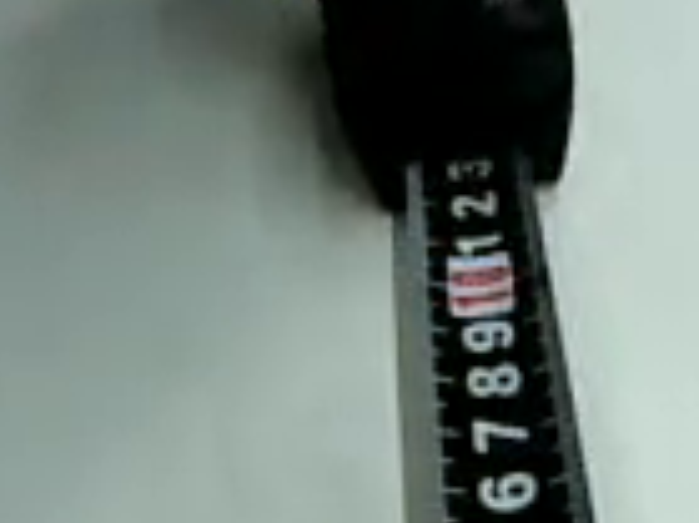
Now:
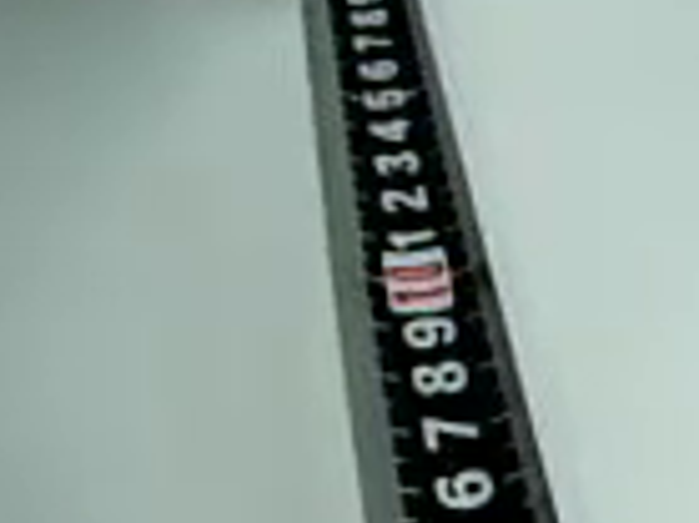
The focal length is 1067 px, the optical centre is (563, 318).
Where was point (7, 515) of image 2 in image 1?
out of view
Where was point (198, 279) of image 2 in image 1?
out of view
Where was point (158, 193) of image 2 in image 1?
out of view
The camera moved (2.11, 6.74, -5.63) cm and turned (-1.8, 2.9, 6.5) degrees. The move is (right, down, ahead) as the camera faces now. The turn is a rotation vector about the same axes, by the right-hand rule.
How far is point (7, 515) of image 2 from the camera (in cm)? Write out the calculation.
Match in image 1: out of view, so can't triangulate
Depth ~ 16.1 cm
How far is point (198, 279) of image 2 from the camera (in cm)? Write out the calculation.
Match in image 1: out of view, so can't triangulate
Depth ~ 18.8 cm
